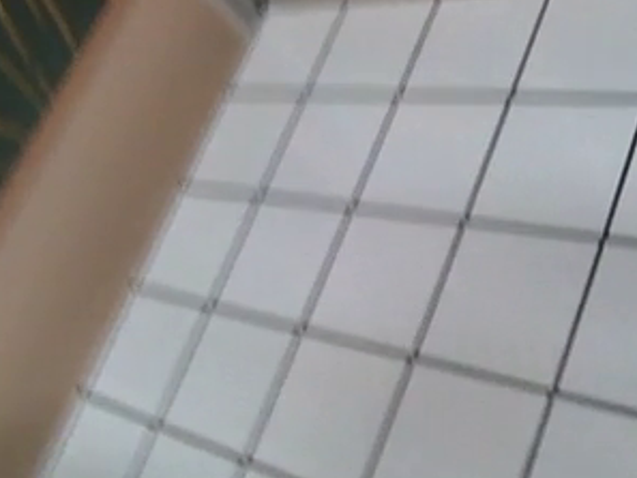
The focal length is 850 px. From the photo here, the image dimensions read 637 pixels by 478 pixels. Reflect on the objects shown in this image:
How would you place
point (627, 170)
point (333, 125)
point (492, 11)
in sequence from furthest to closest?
point (333, 125)
point (492, 11)
point (627, 170)

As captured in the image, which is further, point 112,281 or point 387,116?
point 112,281

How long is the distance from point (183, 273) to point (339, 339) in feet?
0.610

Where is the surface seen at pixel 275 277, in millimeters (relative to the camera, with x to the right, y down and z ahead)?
(-32, 30, 651)

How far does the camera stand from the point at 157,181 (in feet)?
2.619

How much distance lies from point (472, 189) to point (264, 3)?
1.250 ft

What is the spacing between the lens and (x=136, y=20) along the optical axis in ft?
2.630

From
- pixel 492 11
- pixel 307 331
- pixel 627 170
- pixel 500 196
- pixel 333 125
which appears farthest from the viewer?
pixel 333 125

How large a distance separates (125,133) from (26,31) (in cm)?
12.7

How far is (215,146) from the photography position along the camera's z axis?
77.2 centimetres

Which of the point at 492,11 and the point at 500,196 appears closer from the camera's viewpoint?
the point at 500,196

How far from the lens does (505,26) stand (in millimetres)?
635

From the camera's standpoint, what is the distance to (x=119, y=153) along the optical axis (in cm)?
80.1

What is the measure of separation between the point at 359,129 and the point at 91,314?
0.967ft

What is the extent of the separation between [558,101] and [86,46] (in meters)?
0.426

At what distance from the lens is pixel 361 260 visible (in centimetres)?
60.9

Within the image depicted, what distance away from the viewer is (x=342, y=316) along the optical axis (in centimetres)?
59.6

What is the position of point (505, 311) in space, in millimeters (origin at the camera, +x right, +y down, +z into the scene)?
(116, 45, 522)

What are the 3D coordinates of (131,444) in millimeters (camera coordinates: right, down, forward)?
(-144, 159, 656)

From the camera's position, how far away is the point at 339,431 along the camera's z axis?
552 millimetres

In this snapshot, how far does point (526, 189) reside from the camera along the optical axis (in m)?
0.556

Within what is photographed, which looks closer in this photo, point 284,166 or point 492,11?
point 492,11

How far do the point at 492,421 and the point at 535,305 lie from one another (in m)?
0.076
